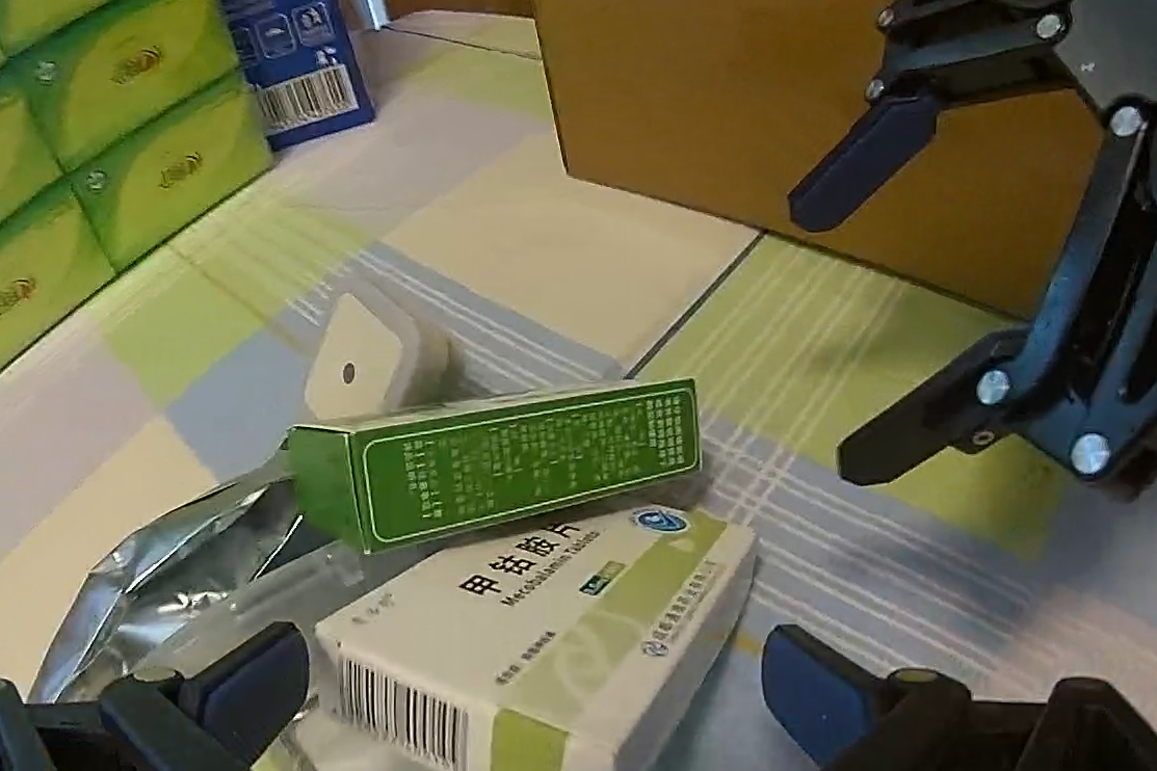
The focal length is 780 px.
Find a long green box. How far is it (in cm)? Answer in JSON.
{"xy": [511, 460], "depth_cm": 20.5}
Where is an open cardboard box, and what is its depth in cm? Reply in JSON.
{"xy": [761, 86], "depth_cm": 29.4}
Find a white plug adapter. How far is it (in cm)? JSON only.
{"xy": [376, 356], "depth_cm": 26.8}
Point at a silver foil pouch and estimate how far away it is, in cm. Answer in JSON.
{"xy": [179, 575], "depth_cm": 22.3}
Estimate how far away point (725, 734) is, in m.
0.211
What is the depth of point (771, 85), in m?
0.291
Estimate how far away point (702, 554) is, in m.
0.211
